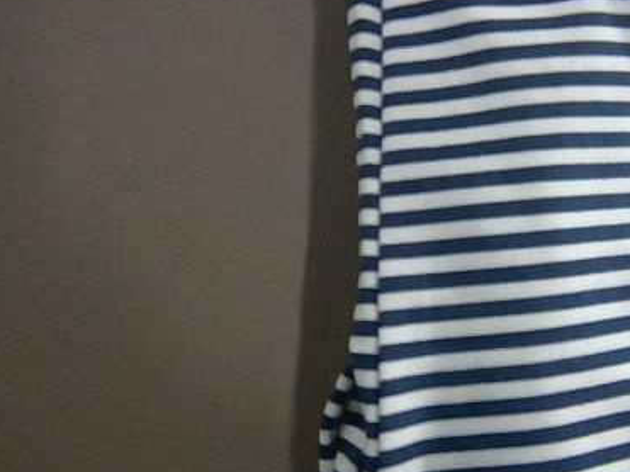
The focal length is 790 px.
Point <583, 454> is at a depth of 6.4 in.
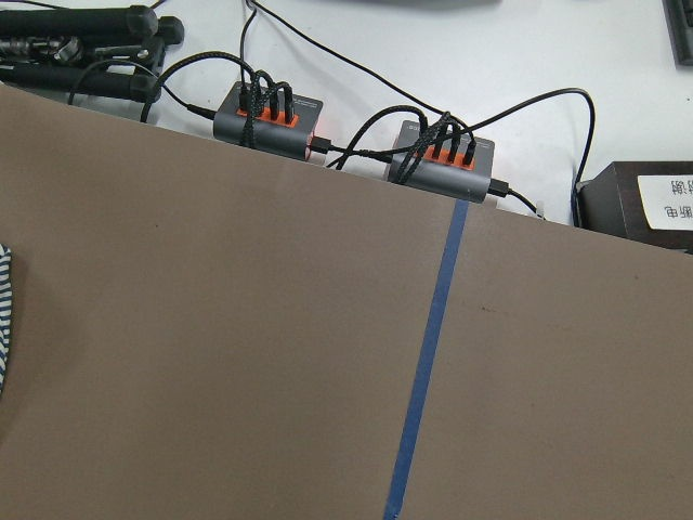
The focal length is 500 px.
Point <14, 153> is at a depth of 15.1 in.
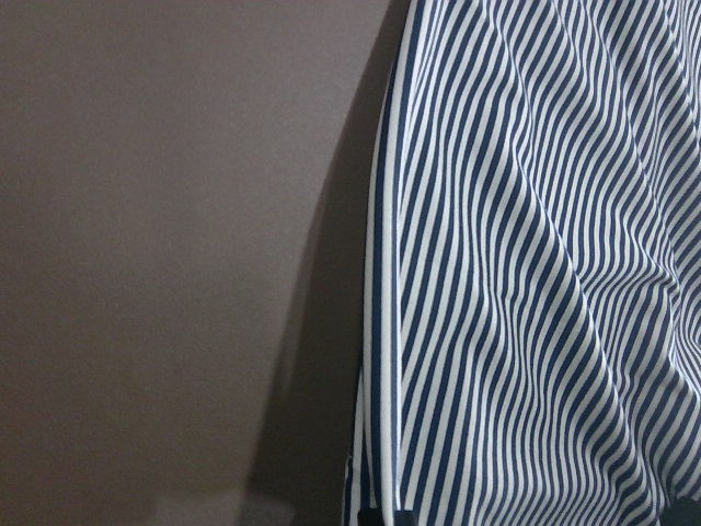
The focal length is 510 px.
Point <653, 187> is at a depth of 11.0 in.
